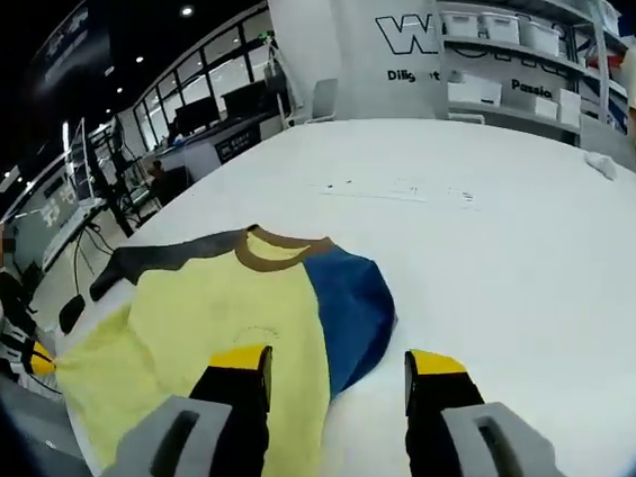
Can you estimate how far pixel 408,320 is from pixel 383,431? In cm, please. Reply in plain English.
About 9.5 cm.
Can you estimate how far pixel 415,151 is from pixel 409,209? In cm, please. Reply in plain English.
About 24.0 cm.
Can you estimate how far pixel 503,268 is from pixel 476,296? In cm, please. Reply in plain English.
About 4.5 cm.
How much farther from the camera is pixel 503,268 than pixel 383,431? In cm, please. Reply in plain English.
Pixel 503,268 is farther by 5.6 cm.
Compare the depth of pixel 415,151 and pixel 408,320; which is closer to the camera? Reply in plain English.
Pixel 408,320 sits closer.
How far away from the viewer does pixel 409,209 sit? In cm, please. Reply in plain English.
Pixel 409,209 sits about 30.4 cm away.
Give me the depth of pixel 522,158. In cm, please. Reply in plain English.
Depth: 29.8 cm.
